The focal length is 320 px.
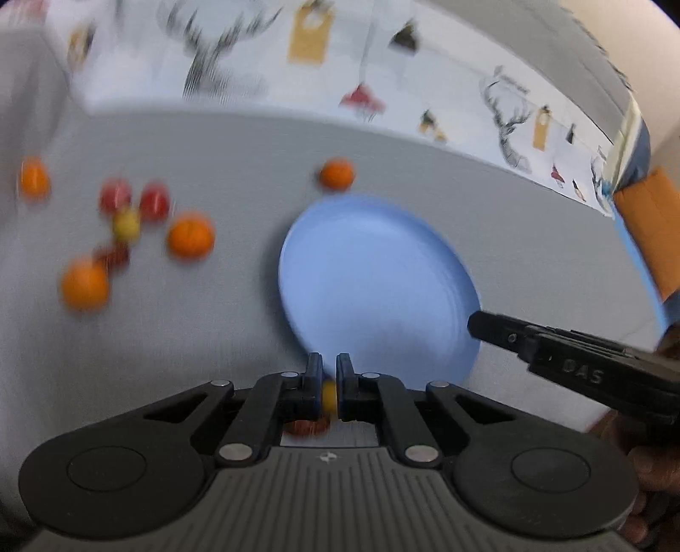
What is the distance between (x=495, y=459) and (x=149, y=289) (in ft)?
0.805

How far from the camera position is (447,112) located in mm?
521

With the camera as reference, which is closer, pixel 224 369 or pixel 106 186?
pixel 224 369

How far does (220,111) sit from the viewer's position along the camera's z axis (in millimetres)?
355

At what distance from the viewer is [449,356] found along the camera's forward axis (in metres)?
0.270

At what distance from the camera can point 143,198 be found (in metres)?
0.231

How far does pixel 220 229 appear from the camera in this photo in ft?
0.889

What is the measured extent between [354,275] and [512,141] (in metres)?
0.608

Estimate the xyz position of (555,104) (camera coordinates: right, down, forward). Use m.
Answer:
(0.601, -0.483, 0.579)

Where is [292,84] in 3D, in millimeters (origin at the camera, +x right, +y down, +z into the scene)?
(-59, -308, 414)

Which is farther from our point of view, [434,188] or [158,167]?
[434,188]

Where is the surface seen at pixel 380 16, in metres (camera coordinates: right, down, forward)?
(0.085, -0.460, 0.390)

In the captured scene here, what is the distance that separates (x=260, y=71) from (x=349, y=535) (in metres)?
0.521

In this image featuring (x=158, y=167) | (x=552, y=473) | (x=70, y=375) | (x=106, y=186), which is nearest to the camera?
(x=552, y=473)

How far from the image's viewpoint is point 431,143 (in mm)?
485

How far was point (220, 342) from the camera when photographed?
0.726ft

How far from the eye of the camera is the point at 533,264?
0.418 meters

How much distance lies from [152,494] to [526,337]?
0.168 meters

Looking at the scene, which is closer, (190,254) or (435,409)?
(435,409)

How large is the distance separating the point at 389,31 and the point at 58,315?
60.7 cm

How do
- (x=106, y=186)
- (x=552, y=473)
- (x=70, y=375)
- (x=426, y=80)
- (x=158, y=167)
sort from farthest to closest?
1. (x=426, y=80)
2. (x=158, y=167)
3. (x=106, y=186)
4. (x=70, y=375)
5. (x=552, y=473)

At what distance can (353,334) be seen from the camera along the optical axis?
260 mm

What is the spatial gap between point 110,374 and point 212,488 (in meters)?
0.188
